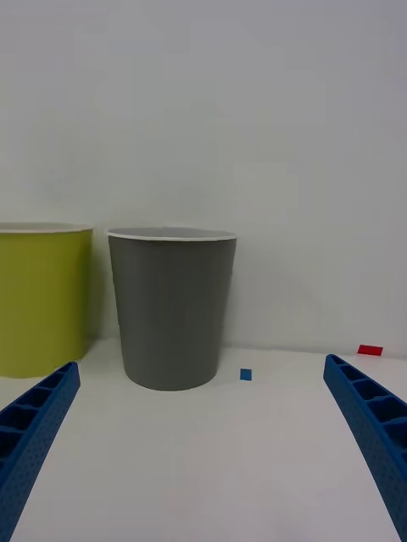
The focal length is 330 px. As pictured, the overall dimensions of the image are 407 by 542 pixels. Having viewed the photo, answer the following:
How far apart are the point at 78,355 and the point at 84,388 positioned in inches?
3.59

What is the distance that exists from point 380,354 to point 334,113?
0.454m

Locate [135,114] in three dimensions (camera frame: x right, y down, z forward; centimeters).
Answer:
(-11.6, -27.2, 57.1)

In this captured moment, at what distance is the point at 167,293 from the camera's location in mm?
449

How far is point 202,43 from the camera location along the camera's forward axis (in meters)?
0.534

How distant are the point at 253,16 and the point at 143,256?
421 millimetres

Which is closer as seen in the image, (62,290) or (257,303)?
(62,290)

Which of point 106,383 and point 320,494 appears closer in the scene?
point 320,494

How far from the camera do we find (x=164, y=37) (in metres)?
0.536

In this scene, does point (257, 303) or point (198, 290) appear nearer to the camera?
point (198, 290)

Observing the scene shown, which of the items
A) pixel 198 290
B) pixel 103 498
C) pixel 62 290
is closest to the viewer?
pixel 103 498

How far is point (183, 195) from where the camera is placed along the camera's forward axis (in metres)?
0.600

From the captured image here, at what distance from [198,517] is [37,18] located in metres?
0.738

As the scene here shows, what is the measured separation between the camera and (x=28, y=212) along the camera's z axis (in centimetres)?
62.9

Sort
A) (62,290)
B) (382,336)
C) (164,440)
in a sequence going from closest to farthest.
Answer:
(164,440) < (62,290) < (382,336)

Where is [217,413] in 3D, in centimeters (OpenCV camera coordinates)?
(2.0, 19.2, 44.7)

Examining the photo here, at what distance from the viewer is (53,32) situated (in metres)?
0.548

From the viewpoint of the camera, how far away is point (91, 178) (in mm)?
605

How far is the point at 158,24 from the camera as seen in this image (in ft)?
1.744

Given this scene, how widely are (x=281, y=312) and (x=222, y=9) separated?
52.2cm

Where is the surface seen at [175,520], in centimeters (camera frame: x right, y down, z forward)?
(-2.4, 22.2, 29.3)

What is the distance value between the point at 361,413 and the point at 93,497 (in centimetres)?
30.2

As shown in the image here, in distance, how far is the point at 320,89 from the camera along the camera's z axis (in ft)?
1.758
